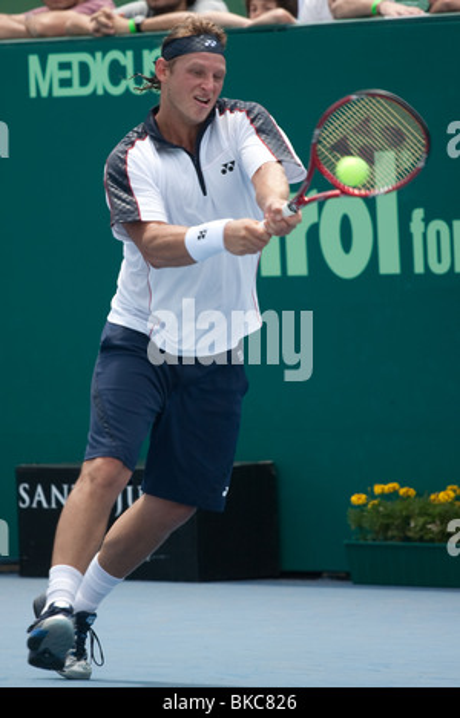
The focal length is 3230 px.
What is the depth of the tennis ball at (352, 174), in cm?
943.0
